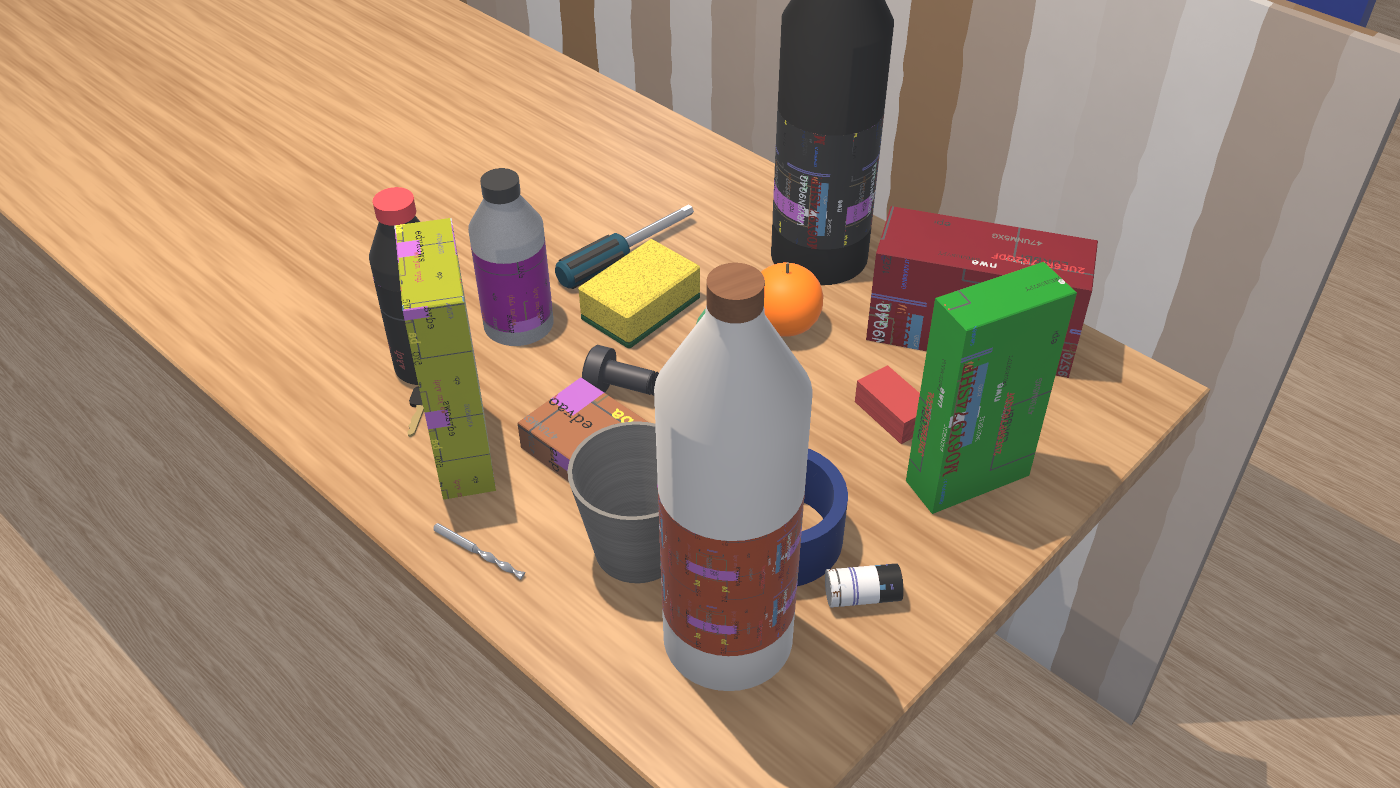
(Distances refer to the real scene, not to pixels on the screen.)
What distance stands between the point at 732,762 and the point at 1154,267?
69.3cm

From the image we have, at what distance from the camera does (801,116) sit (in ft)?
3.42

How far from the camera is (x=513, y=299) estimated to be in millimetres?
1060

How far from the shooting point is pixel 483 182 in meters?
1.01

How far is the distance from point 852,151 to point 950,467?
0.932ft

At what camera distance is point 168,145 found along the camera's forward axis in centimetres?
131.1

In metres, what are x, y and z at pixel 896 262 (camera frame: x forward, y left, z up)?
(1.035, -0.156, 0.104)

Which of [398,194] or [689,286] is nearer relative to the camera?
[398,194]

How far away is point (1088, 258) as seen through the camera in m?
1.03

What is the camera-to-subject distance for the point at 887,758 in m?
1.61

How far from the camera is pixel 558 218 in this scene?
4.010ft

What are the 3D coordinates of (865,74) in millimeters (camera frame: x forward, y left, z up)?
(1010, -128, 247)

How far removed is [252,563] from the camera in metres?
1.82

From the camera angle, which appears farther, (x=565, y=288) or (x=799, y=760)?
(x=565, y=288)

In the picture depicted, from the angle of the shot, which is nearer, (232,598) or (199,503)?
(232,598)

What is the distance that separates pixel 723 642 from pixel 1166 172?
0.66m

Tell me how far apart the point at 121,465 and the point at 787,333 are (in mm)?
1296
